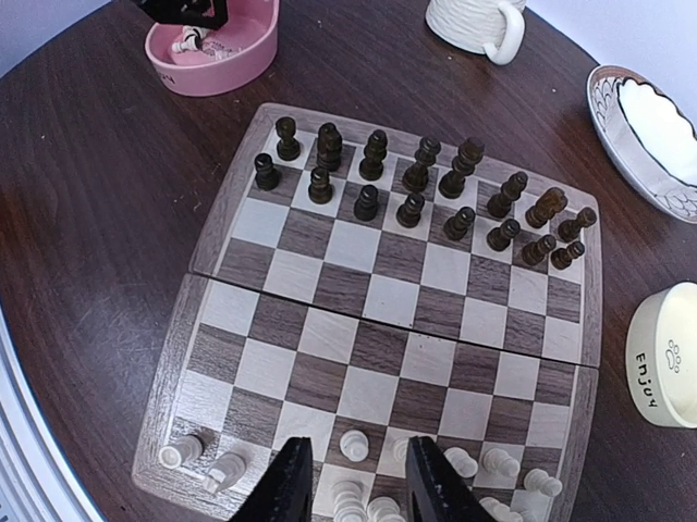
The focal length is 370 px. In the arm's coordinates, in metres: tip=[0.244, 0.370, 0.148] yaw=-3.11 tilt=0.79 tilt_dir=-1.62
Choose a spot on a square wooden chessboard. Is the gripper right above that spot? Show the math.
Square wooden chessboard: pixel (322, 323)
Going straight down, the gripper lands at: (344, 425)
Error right in the image ≈ -0.012 m
Error up in the image ≈ 0.059 m
Image right, in the arm's axes = (cos(yaw), sin(yaw)) = (cos(-3.11), sin(-3.11)) = (-1.000, -0.032)
Image up, in the arm's axes = (-sin(yaw), cos(yaw)) = (0.032, -1.000)
Move = error right * image right + error up * image up = -0.012 * (-1.000, -0.032) + 0.059 * (0.032, -1.000) = (0.014, -0.059) m
New position = tip + move = (0.244, 0.370) + (0.014, -0.059) = (0.258, 0.311) m
Distance to move = sqrt(0.014^2 + (-0.059)^2) = 0.061 m
Lined up (within 0.02 m)? 0.061 >= 0.02, so no
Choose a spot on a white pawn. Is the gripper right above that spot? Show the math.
White pawn: pixel (538, 481)
Going straight down, the gripper lands at: (344, 425)
Error right in the image ≈ 0.117 m
Error up in the image ≈ -0.047 m
Image right, in the arm's axes = (cos(yaw), sin(yaw)) = (cos(-3.11), sin(-3.11)) = (-1.000, -0.032)
Image up, in the arm's axes = (-sin(yaw), cos(yaw)) = (0.032, -1.000)
Move = error right * image right + error up * image up = 0.117 * (-1.000, -0.032) + (-0.047) * (0.032, -1.000) = (-0.119, 0.043) m
New position = tip + move = (0.244, 0.370) + (-0.119, 0.043) = (0.125, 0.413) m
Distance to move = sqrt((-0.119)^2 + 0.043^2) = 0.127 m
Lined up (within 0.02 m)? 0.127 >= 0.02, so no
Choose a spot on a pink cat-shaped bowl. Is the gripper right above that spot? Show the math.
Pink cat-shaped bowl: pixel (257, 26)
Going straight down, the gripper lands at: (344, 425)
Error right in the image ≈ -0.087 m
Error up in the image ≈ 0.353 m
Image right, in the arm's axes = (cos(yaw), sin(yaw)) = (cos(-3.11), sin(-3.11)) = (-1.000, -0.032)
Image up, in the arm's axes = (-sin(yaw), cos(yaw)) = (0.032, -1.000)
Move = error right * image right + error up * image up = -0.087 * (-1.000, -0.032) + 0.353 * (0.032, -1.000) = (0.098, -0.350) m
New position = tip + move = (0.244, 0.370) + (0.098, -0.350) = (0.342, 0.020) m
Distance to move = sqrt(0.098^2 + (-0.350)^2) = 0.363 m
Lined up (within 0.02 m)? 0.363 >= 0.02, so no
